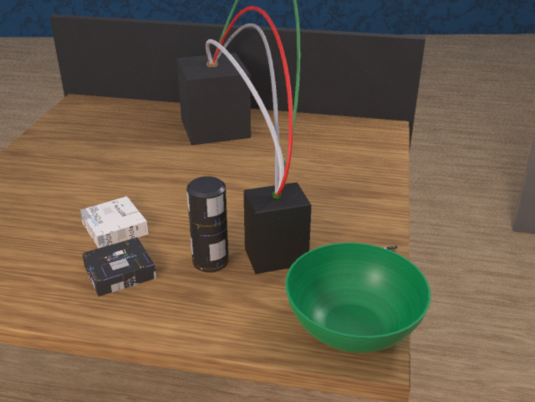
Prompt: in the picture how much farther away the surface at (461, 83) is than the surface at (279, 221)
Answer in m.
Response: around 2.302 metres

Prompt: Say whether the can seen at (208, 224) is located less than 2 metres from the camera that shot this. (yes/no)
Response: yes

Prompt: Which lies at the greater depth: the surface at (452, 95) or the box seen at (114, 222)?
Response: the surface at (452, 95)

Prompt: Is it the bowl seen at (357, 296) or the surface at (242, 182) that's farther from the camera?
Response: the surface at (242, 182)

